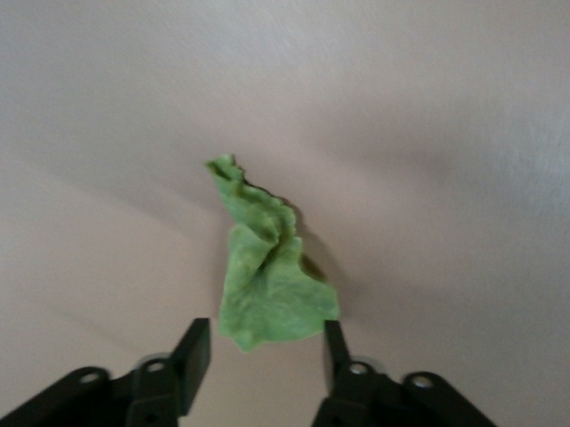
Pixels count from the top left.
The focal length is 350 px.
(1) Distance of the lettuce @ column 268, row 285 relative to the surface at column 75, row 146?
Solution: 16.8 centimeters
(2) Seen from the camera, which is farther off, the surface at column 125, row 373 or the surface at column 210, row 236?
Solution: the surface at column 125, row 373
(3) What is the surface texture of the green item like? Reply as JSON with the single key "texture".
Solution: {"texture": "wrinkled"}
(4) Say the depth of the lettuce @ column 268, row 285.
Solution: 23.4 centimeters
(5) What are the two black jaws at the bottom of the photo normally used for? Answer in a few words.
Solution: gripping and picking things up
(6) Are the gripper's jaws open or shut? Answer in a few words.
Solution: open
